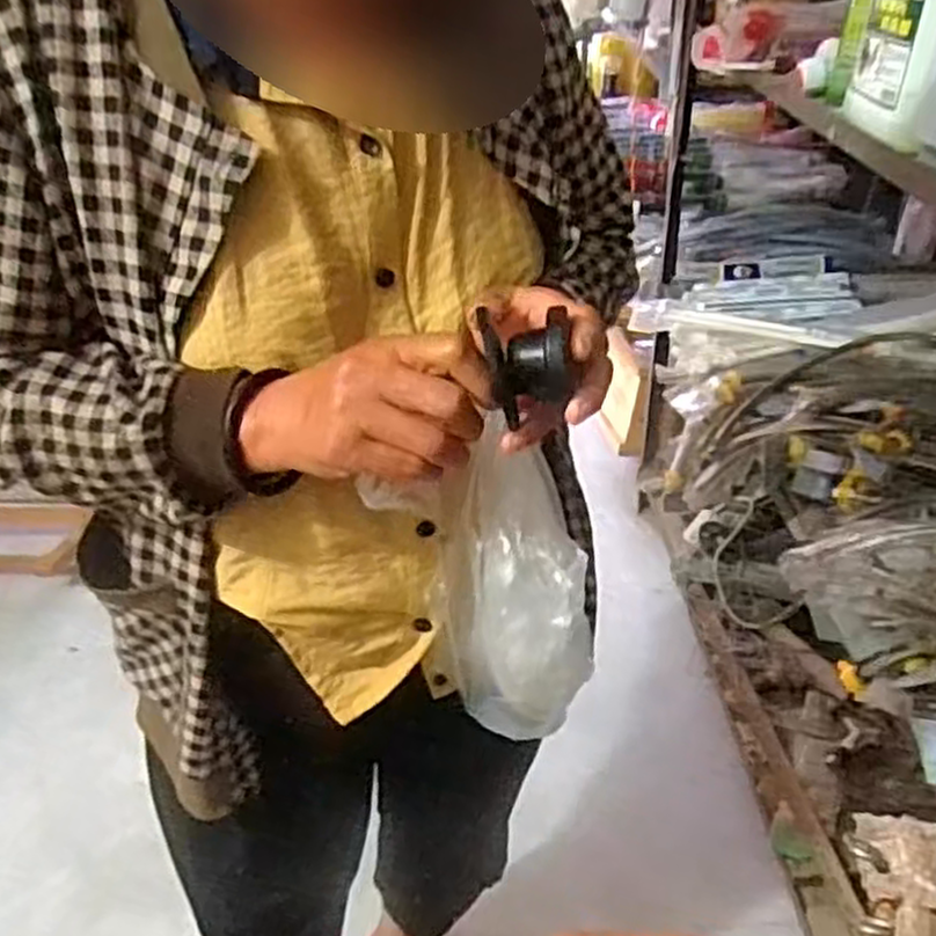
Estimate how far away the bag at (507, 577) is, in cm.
59.0
